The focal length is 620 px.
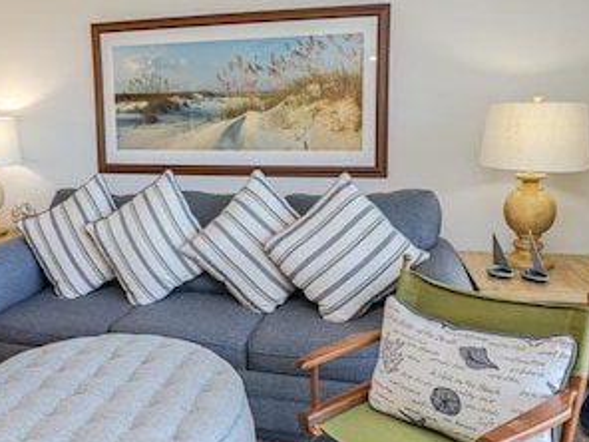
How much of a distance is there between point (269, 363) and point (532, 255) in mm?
1188

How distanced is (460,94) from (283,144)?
0.88 m

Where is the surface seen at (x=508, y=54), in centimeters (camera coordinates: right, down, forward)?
(97, -78, 301)

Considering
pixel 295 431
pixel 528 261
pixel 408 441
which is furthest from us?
pixel 528 261

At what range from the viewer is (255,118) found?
3.24m

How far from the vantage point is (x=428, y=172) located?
10.5 feet

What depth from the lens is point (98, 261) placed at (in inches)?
113

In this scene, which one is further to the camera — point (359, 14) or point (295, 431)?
point (359, 14)

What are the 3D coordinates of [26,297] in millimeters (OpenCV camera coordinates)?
(-1272, 365, 2797)

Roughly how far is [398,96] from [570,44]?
0.76 metres

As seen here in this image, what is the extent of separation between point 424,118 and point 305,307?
113cm

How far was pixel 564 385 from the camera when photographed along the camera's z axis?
1749mm

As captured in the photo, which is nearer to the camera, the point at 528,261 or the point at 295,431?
the point at 295,431

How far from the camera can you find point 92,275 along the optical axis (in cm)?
285

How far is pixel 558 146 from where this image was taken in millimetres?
2642

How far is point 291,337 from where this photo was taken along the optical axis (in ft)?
7.98

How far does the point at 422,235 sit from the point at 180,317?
1.13 m

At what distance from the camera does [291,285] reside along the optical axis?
275cm

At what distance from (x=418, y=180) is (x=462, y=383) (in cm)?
157

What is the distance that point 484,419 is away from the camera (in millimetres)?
1736

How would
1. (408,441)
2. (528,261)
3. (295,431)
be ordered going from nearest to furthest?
(408,441)
(295,431)
(528,261)

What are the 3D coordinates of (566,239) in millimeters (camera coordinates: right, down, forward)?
(1244, 77, 3138)
